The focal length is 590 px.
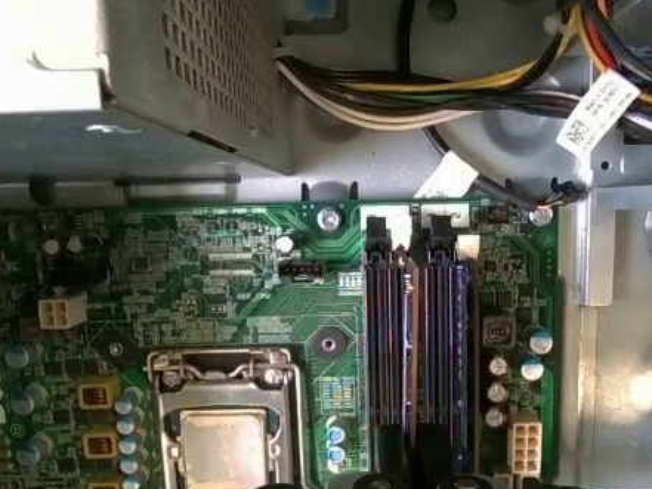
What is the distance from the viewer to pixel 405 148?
0.676ft

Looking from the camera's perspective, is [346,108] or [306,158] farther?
[306,158]

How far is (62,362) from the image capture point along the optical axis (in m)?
0.21

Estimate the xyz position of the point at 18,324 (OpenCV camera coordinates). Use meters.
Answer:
(-0.108, 0.028, 0.210)

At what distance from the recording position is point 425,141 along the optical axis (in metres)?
0.20

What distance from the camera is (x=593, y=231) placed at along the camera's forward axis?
200 millimetres

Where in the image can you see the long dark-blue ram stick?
[441, 343]

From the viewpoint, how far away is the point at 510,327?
195 millimetres

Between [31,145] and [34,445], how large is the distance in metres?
0.16

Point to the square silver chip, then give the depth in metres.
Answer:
(222,452), 0.204 metres

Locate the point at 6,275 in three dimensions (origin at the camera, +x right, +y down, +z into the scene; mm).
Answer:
(-111, 11, 209)

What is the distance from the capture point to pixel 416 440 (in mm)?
149

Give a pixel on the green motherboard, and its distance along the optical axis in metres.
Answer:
[262, 282], 0.204 metres

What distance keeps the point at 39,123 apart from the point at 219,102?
0.04 metres

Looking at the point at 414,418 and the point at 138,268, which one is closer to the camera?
the point at 414,418

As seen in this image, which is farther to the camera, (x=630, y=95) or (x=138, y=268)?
(x=138, y=268)

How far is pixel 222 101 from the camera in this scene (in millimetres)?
108

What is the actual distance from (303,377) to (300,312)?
0.02 meters

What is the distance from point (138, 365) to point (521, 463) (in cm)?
13.9

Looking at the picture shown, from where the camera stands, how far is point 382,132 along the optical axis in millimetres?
206
